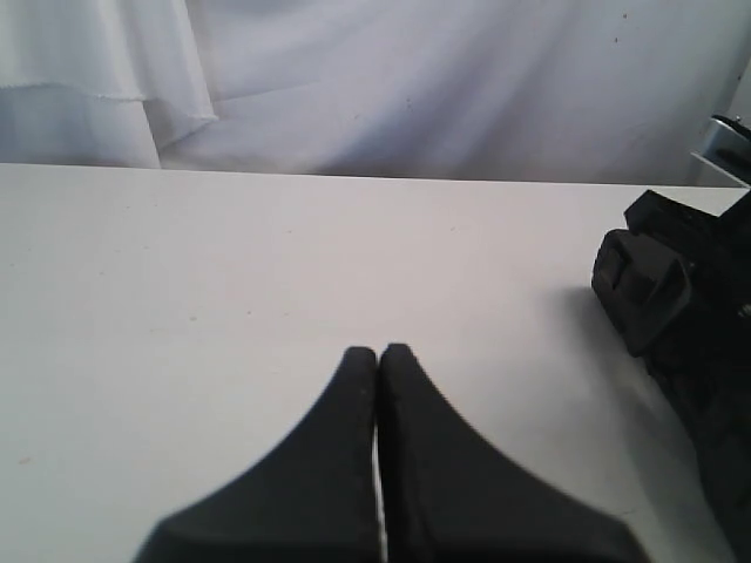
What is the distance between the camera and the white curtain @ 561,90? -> 81 centimetres
